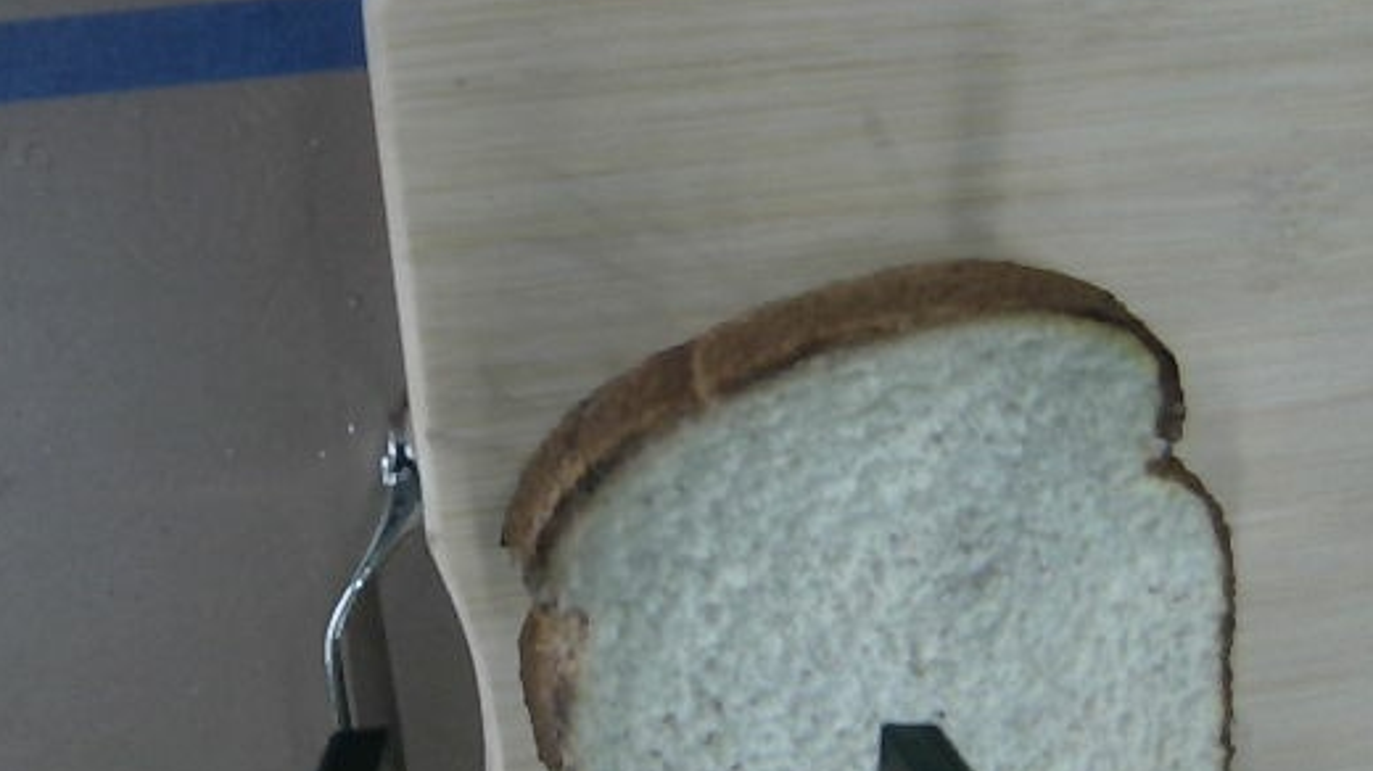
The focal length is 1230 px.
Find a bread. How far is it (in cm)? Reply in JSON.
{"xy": [896, 500], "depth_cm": 16.6}
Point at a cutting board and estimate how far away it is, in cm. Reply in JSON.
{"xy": [645, 138], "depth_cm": 15.3}
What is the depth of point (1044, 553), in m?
0.172
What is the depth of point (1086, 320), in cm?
15.6
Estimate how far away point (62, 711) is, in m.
0.194
